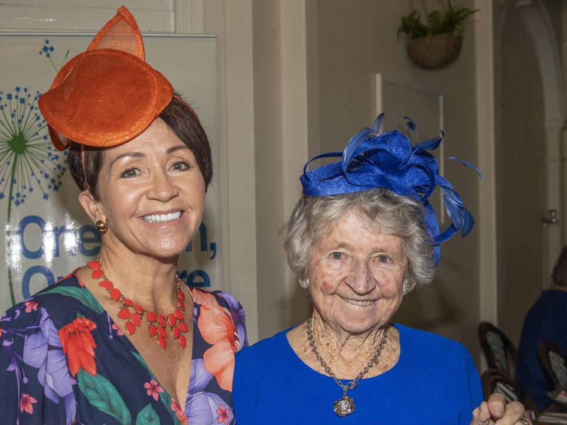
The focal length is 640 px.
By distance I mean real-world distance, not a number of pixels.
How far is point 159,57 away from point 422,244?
1.56 m

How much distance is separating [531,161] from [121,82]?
19.3 feet

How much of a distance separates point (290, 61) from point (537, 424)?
1.90 metres

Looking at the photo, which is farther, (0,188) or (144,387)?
(0,188)

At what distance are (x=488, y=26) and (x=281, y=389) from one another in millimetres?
4227

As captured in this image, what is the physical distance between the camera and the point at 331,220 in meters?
1.48

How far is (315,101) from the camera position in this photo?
3128mm

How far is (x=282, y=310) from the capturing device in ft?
10.2

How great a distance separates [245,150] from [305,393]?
154cm

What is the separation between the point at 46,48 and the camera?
2.56m

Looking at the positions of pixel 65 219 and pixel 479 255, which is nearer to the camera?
pixel 65 219

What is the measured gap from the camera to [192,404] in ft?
4.90

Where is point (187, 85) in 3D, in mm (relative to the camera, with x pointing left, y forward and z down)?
(397, 2658, -524)

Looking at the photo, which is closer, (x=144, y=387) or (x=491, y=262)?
(x=144, y=387)

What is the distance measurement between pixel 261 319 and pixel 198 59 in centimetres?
117

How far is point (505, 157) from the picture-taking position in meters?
5.85

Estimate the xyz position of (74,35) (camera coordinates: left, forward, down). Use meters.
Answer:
(0.84, 2.56, -0.71)

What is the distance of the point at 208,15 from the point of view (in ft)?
9.22

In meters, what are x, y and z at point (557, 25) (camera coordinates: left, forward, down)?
(-2.92, 6.91, -1.99)

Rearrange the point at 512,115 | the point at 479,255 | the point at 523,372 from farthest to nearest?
the point at 512,115, the point at 479,255, the point at 523,372

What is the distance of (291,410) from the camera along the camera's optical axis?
1490 millimetres

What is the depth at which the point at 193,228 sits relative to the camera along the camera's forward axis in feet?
5.00

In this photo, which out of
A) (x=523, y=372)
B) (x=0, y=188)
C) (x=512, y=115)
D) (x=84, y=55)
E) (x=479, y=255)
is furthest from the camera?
(x=512, y=115)
